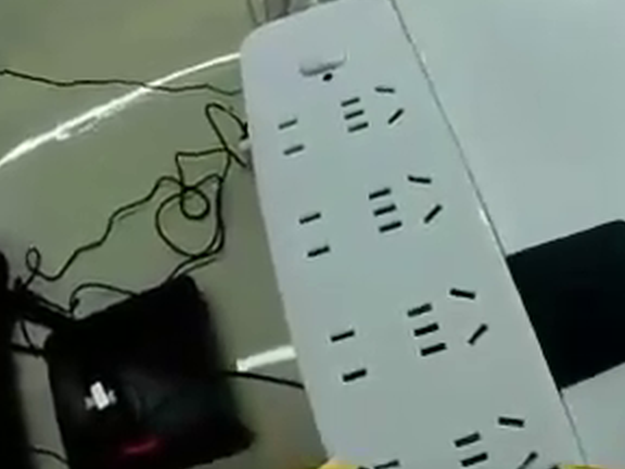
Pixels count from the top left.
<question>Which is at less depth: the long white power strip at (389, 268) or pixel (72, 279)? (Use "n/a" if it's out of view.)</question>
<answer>long white power strip at (389, 268)</answer>
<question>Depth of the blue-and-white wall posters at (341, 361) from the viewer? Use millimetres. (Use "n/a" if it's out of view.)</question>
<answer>n/a</answer>
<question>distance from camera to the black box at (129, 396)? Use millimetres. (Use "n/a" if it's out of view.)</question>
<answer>846</answer>
